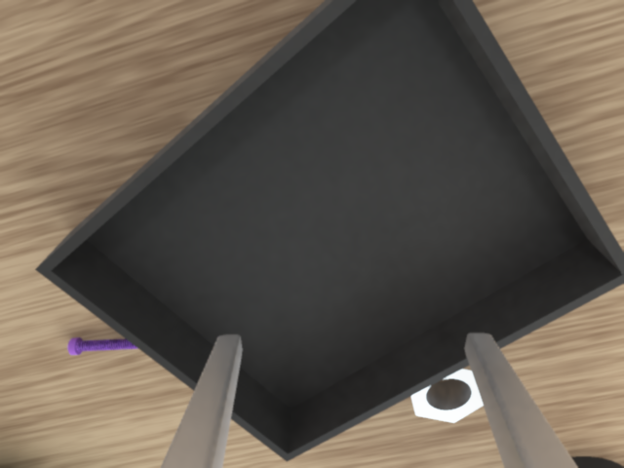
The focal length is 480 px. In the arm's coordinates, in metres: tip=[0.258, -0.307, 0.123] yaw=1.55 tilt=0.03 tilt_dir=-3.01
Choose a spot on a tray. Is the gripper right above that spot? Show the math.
Tray: at (346, 222)
Where the gripper would land: (342, 217)
Error right in the image ≈ 0.003 m
Error up in the image ≈ -0.003 m
Image right, in the arm's axes = (cos(yaw), sin(yaw)) = (cos(1.55), sin(1.55)) = (0.021, 1.000)
Image up, in the arm's axes = (-sin(yaw), cos(yaw)) = (-1.000, 0.021)
Move = error right * image right + error up * image up = 0.003 * (0.021, 1.000) + (-0.003) * (-1.000, 0.021) = (0.003, 0.003) m
Target = tip + move = (0.258, -0.307) + (0.003, 0.003) = (0.261, -0.304) m
Distance to move = sqrt(0.003^2 + 0.003^2) = 0.004 m
Lined up (within 0.02 m)? 0.004 < 0.02, so yes
